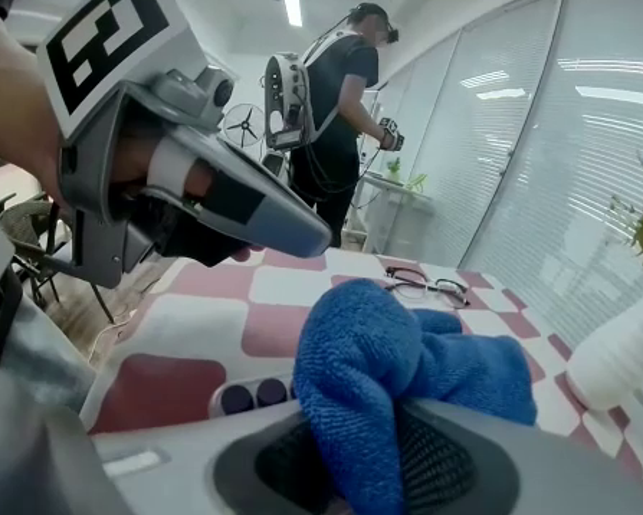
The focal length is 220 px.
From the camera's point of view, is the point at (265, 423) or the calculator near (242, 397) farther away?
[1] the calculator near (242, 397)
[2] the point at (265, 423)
1
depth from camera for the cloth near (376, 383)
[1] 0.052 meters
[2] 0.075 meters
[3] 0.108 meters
2
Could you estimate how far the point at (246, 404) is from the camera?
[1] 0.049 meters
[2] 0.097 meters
2
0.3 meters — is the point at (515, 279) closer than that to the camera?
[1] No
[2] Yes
1
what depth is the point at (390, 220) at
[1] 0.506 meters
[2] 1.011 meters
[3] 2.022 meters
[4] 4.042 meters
3
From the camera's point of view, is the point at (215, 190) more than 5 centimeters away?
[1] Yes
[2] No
1
